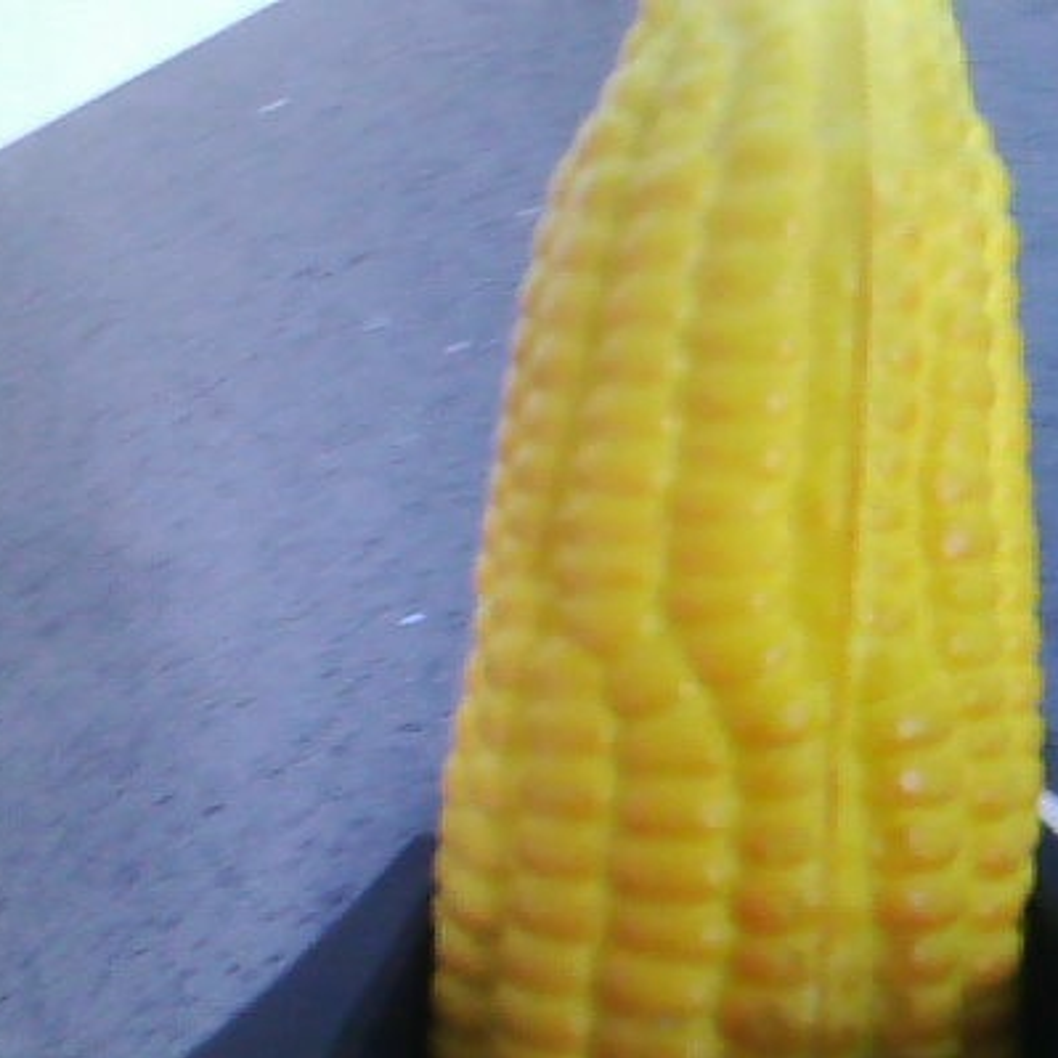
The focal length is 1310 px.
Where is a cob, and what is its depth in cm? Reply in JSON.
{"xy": [746, 690], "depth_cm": 8.5}
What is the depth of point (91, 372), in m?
0.378
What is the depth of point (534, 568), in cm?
9.0
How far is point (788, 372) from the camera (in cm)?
8.6
